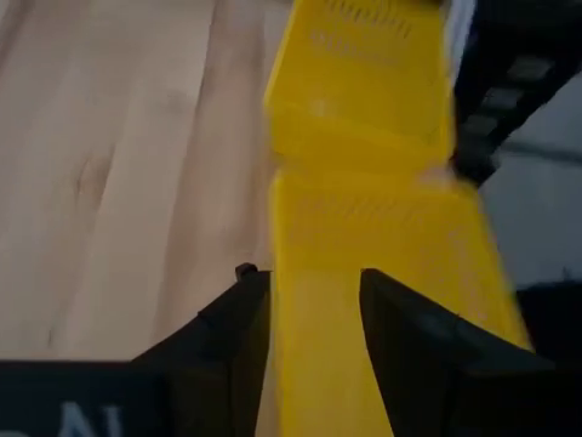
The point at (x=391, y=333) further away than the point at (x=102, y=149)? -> no
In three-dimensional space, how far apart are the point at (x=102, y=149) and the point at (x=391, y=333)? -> 9.8 inches
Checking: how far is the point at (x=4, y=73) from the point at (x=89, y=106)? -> 2.5 inches
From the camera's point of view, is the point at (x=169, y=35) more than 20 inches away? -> no
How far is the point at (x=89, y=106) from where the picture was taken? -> 11.1 inches
